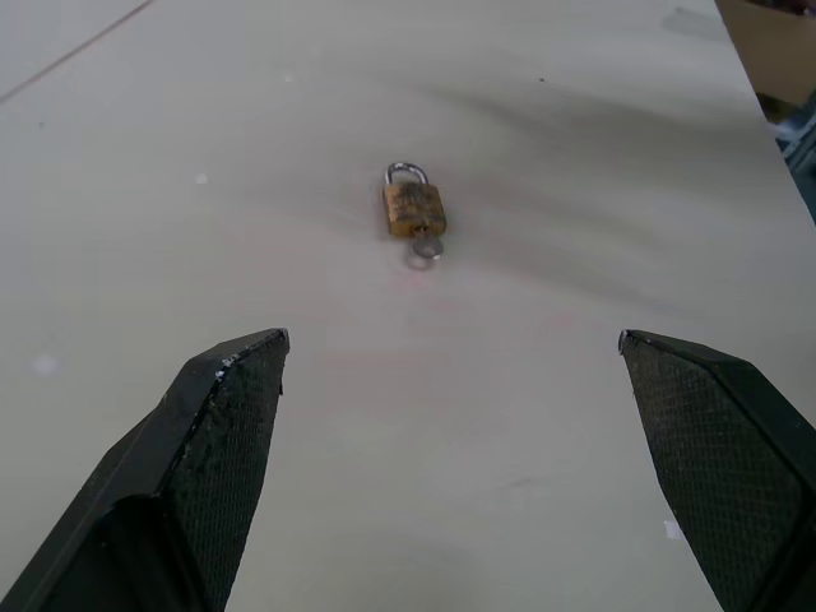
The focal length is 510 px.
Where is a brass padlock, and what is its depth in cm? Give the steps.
Pixel: (412, 203)
Edges: (388, 215), (441, 207)
Size in pixels = sqrt((441 - 388)^2 + (215 - 207)^2) = 54 px
True size: about 2.2 cm
Distance = focal length * true size / size in pixels = 510 * 2.2 / 54 = 20.8 cm
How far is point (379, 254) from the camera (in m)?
0.188
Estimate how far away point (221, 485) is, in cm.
6.9
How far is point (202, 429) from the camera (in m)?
0.064
